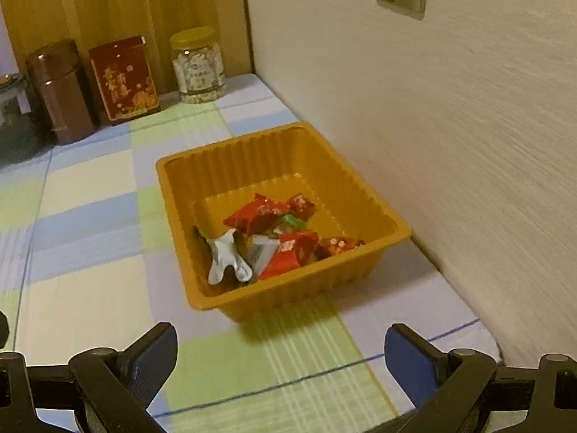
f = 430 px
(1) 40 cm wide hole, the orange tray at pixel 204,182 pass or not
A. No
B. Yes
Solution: B. Yes
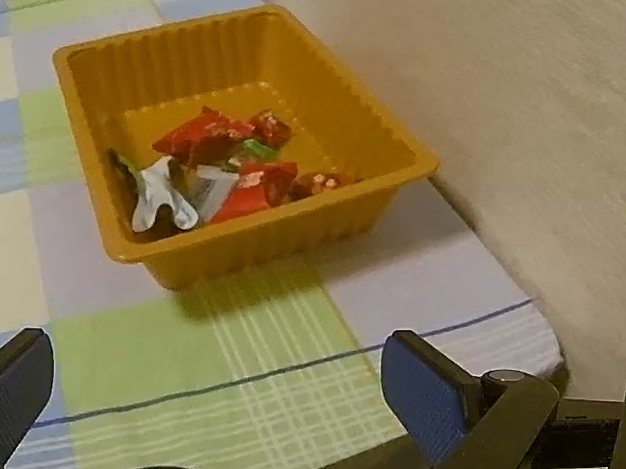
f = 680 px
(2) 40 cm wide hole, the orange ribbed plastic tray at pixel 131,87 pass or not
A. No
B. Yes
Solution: B. Yes
